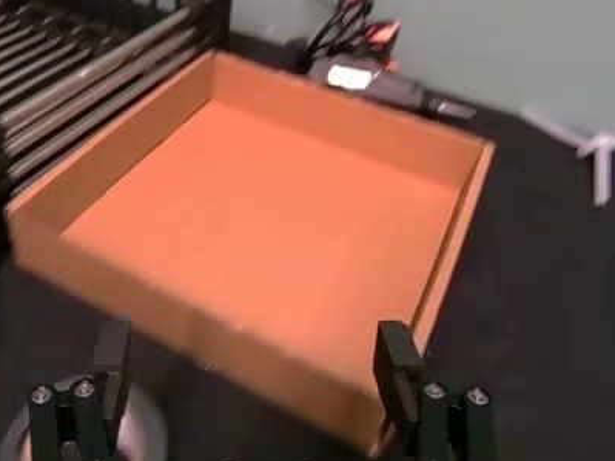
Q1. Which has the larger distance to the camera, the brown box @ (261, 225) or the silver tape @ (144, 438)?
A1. The brown box.

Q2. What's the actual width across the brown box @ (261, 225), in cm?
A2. ~20.0 centimeters.

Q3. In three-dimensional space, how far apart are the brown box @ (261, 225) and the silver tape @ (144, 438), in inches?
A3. ~5.6 inches.

